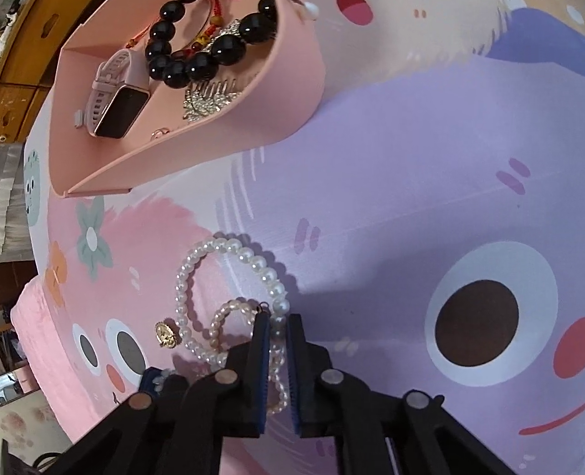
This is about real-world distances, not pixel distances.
1. Quick check: how far is the spot at (142, 268) from the spot at (212, 157)?
3.7 in
2. Quick check: how far is the spot at (207, 271) from the spot at (84, 79)?
7.2 in
3. How far back from the lens is the spot at (481, 214)?
3.6 in
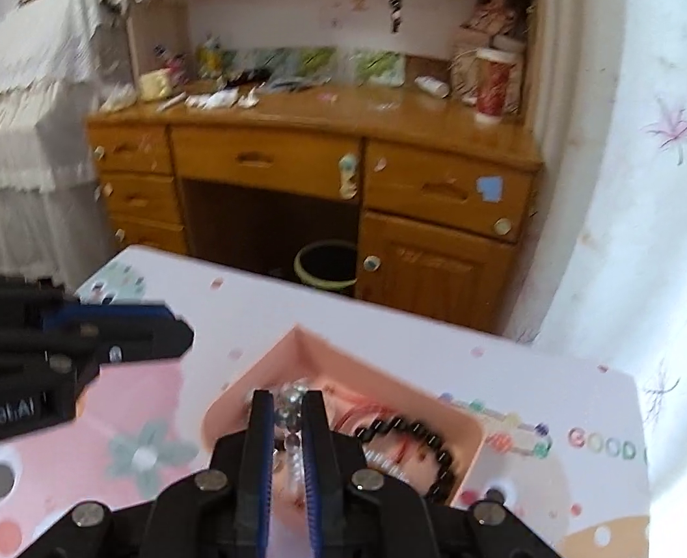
4. Quick check: how far is the spot at (393, 458) from the spot at (235, 490)?
9.2 in
5. Quick check: how far is the spot at (9, 47) from the spot at (438, 265)?
66.8 in
6. How far back from the lens is the spot at (9, 47)?
36.3 in
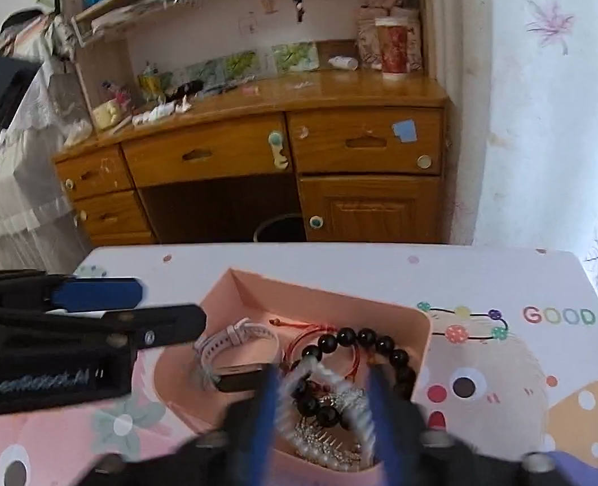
7. Quick check: how far is the spot at (427, 139) from the spot at (320, 0)?
27.7 in
8. Quick check: how far is the spot at (159, 280) from the spot at (172, 200)?
30.0 in
9. How far back from the lens is the spot at (172, 200)?
42.5 in
